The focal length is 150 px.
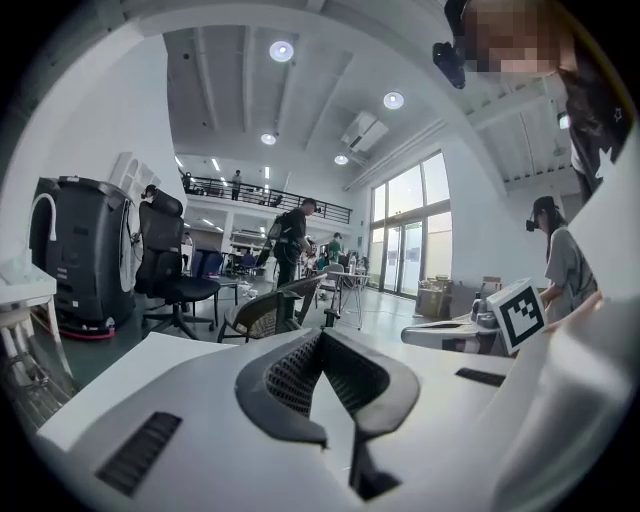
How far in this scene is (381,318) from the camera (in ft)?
7.256

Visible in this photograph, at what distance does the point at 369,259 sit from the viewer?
18.915ft

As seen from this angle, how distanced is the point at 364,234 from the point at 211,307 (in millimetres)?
5454

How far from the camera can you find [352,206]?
681.9 cm

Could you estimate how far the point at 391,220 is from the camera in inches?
193.11

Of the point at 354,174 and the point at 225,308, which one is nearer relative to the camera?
the point at 225,308

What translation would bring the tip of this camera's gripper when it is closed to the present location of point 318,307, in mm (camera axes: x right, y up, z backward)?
(-7, -793, -2285)

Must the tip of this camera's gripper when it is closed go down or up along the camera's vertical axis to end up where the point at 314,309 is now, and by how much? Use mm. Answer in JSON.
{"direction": "down", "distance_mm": 780}

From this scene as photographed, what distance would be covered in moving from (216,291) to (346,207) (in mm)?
6610

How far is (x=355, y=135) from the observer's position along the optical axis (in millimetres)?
3904

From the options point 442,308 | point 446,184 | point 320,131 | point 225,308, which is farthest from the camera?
point 320,131

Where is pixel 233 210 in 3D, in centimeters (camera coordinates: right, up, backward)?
(-315.9, 168.7, -509.9)

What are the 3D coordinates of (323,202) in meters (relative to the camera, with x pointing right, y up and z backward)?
(0.218, 2.306, -6.344)

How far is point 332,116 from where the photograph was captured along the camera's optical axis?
159.64 inches

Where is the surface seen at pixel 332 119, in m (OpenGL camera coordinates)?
(0.485, 4.703, -4.173)

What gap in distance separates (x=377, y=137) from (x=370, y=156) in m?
1.251

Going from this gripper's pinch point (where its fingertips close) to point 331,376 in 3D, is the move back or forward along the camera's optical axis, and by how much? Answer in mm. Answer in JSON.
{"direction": "back", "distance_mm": 21}

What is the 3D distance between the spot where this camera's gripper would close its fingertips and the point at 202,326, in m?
1.561

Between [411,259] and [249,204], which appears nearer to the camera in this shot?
[411,259]

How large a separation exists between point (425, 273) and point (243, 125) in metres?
8.198

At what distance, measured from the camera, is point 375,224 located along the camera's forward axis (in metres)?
5.637

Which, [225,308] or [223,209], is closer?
[225,308]

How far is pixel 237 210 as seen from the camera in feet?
16.930

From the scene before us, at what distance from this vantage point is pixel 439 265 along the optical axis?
10.392 ft

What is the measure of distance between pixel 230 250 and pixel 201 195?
253.9 cm

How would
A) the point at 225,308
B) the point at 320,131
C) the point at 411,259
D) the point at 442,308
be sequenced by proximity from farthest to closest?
the point at 320,131 > the point at 411,259 > the point at 442,308 > the point at 225,308

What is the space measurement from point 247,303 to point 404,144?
5.546 metres
